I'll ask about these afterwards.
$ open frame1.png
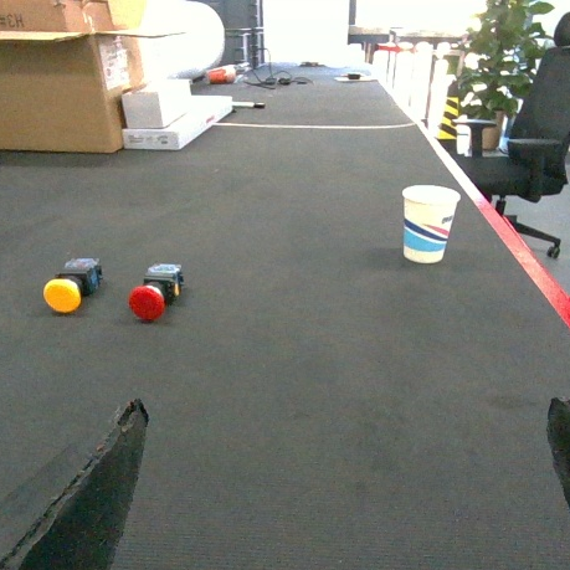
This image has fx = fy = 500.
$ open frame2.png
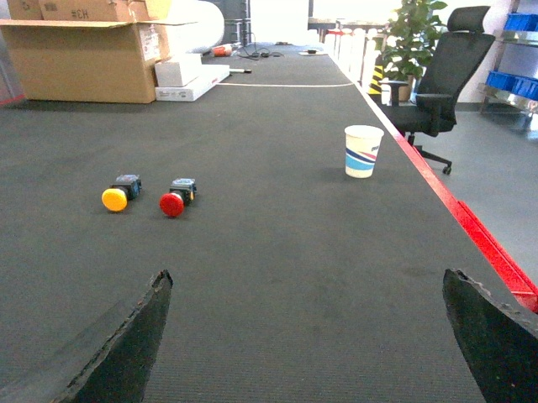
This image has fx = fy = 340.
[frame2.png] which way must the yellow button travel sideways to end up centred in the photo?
right
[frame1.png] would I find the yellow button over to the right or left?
left
